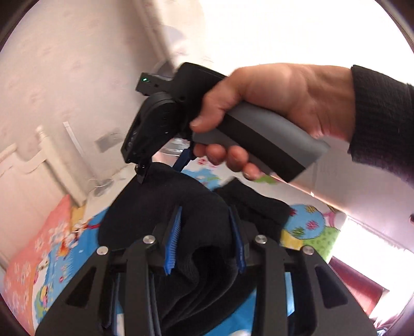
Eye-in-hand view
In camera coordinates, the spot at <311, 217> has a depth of 260 mm.
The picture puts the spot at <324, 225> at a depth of 233 mm.
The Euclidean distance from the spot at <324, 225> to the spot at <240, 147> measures 261 mm.
